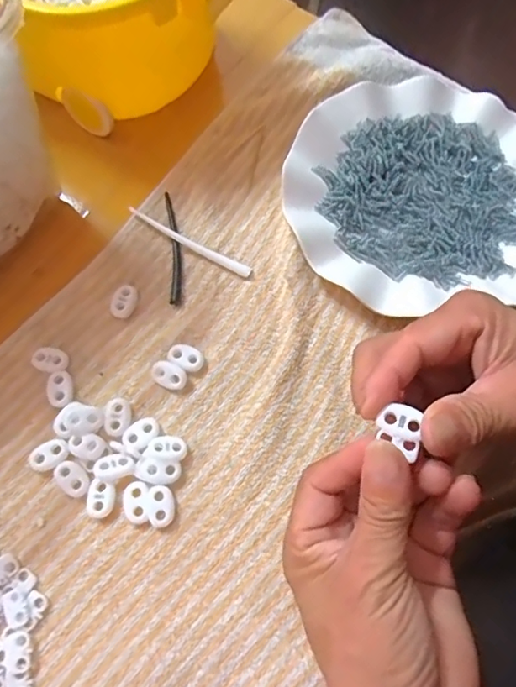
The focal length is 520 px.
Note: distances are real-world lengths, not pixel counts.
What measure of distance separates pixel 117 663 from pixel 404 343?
0.218 metres

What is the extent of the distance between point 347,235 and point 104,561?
0.806ft

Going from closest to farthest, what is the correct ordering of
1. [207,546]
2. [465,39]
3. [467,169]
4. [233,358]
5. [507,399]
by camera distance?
[507,399]
[207,546]
[233,358]
[467,169]
[465,39]

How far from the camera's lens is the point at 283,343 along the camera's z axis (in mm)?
324

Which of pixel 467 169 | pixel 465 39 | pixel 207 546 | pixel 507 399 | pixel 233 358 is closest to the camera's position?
pixel 507 399

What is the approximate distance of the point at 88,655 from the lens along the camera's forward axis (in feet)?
0.877

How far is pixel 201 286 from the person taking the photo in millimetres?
340

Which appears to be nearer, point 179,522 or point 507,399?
point 507,399

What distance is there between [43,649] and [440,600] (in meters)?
0.202

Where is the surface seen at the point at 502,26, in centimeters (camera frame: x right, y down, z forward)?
(57.1, -74.2, 120.7)

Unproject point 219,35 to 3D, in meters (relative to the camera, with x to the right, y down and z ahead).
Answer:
(-0.031, -0.251, 0.420)

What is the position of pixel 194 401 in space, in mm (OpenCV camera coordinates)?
(-39, 35, 315)

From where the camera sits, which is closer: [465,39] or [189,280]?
[189,280]

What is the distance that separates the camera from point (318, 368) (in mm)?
321

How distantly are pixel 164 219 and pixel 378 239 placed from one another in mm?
146

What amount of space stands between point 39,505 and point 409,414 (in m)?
0.211

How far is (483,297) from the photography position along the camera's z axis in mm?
251

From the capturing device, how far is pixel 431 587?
0.242 m

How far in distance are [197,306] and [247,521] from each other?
0.136 metres

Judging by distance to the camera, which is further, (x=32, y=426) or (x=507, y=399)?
(x=32, y=426)

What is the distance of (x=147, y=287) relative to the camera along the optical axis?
0.338 m

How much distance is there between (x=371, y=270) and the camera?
33.2cm

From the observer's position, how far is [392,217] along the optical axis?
0.349 m
